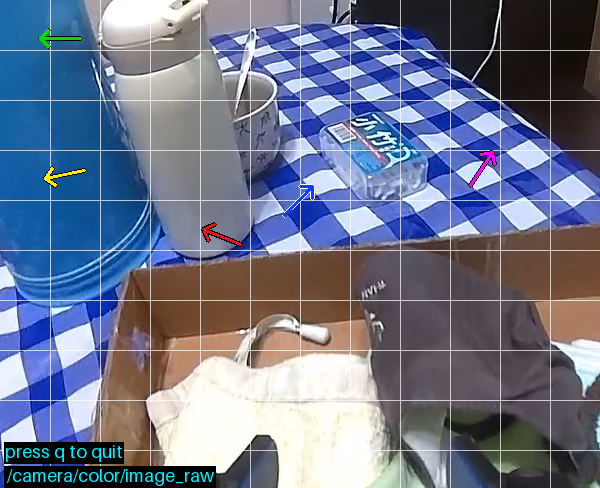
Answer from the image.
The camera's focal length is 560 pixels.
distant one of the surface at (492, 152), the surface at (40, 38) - the surface at (492, 152)
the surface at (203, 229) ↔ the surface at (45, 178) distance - 11.6cm
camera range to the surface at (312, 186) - 44.5cm
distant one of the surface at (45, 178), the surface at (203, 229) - the surface at (203, 229)
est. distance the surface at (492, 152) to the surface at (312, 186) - 15.8cm
